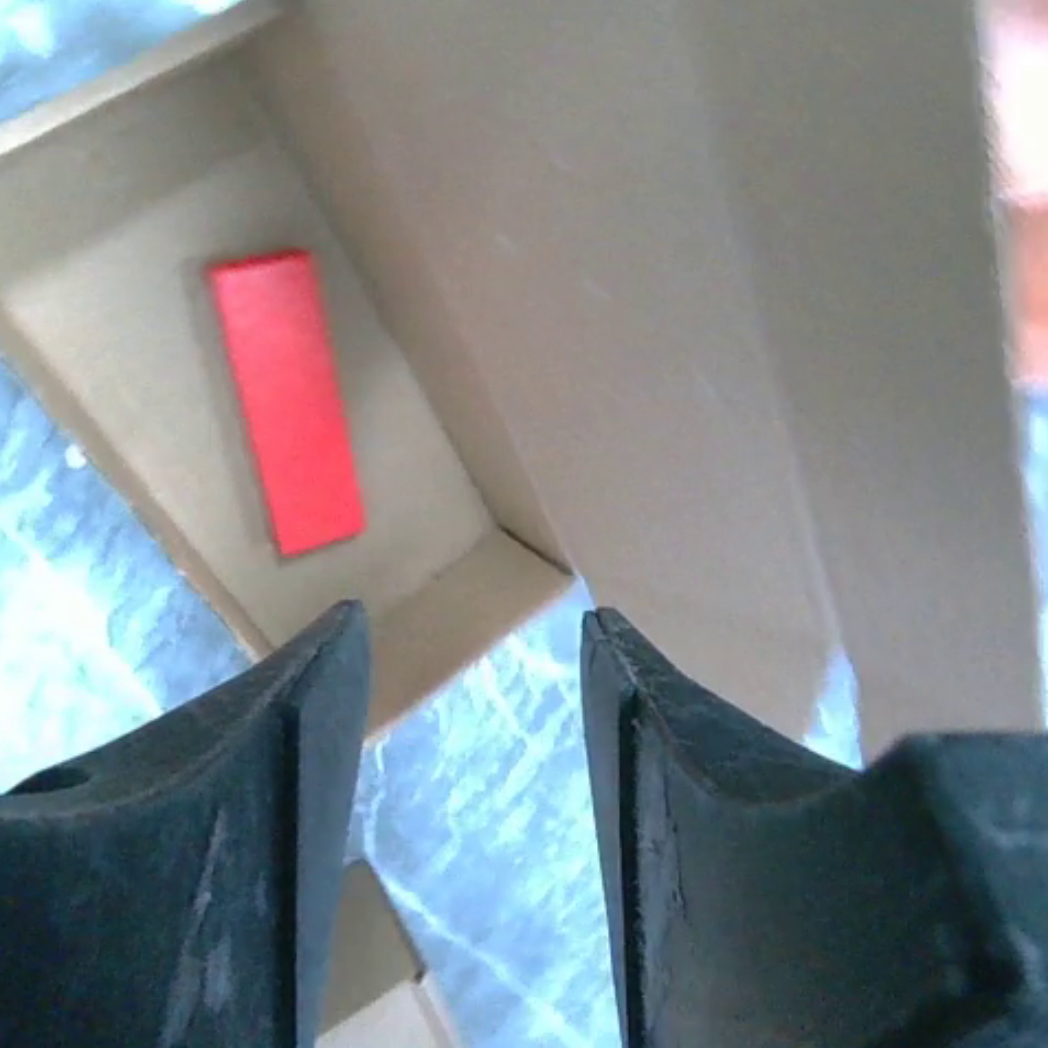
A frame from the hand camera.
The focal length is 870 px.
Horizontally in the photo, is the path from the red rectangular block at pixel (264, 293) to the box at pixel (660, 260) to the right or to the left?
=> right
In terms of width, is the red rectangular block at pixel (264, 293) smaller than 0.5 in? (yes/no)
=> no
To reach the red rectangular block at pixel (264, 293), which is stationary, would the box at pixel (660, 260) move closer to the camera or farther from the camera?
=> farther
